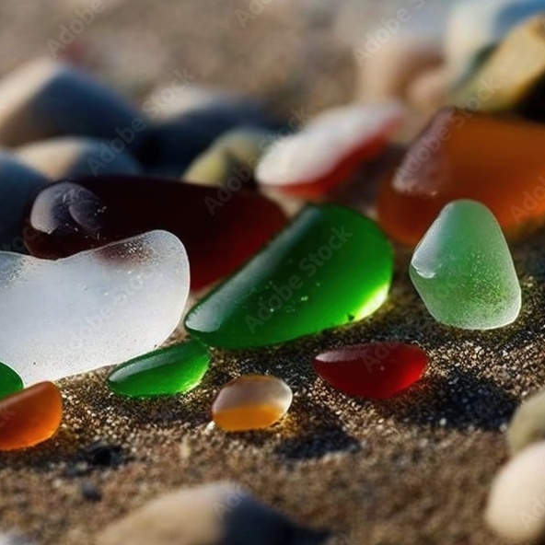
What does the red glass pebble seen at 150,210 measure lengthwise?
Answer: 3.6 cm
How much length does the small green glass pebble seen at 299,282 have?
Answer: 2.9 cm
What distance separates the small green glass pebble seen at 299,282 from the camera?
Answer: 22.5 cm
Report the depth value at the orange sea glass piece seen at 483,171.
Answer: 24.0 cm
